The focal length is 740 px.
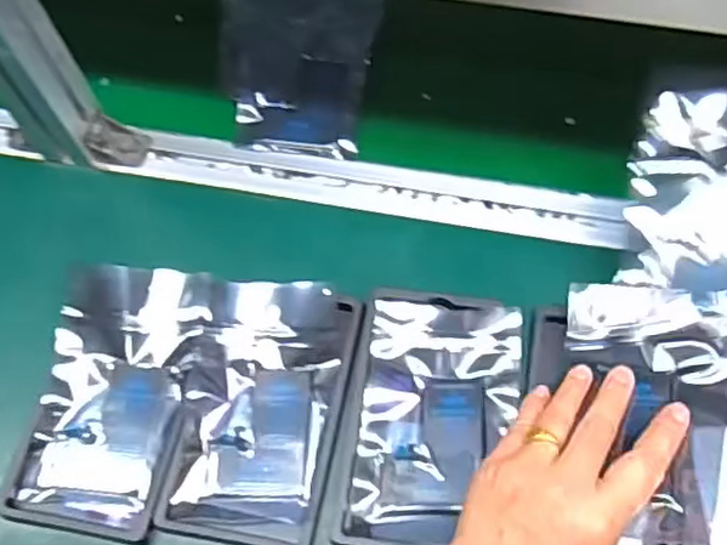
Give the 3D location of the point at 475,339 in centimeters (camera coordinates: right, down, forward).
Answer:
(7.3, 4.2, 47.2)

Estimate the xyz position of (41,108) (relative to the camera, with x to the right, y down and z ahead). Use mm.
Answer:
(-215, -111, 505)

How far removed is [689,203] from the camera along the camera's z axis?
1.414ft

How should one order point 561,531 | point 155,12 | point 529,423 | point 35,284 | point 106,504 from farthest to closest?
point 155,12 > point 35,284 > point 106,504 > point 529,423 > point 561,531

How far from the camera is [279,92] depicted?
0.575m

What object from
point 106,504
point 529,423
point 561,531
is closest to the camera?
point 561,531

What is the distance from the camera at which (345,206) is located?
0.553m

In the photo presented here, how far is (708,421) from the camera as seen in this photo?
40.1 cm

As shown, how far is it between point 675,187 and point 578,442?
168 mm

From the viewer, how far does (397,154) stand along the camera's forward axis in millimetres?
583

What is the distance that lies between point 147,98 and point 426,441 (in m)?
0.381

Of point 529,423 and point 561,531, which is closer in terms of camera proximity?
point 561,531

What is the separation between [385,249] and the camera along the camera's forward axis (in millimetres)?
544

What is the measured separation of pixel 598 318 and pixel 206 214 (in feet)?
1.000

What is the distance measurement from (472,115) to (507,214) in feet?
0.302

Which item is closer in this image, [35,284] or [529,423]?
[529,423]

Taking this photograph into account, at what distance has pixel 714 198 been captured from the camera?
42.4 cm

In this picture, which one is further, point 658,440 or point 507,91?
point 507,91

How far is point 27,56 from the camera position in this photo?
47.4cm

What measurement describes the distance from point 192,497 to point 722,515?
1.035ft

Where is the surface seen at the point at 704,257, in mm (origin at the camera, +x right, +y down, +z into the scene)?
(201, -9, 420)

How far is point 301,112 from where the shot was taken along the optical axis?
56.9 centimetres

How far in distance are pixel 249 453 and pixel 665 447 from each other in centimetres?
24.2
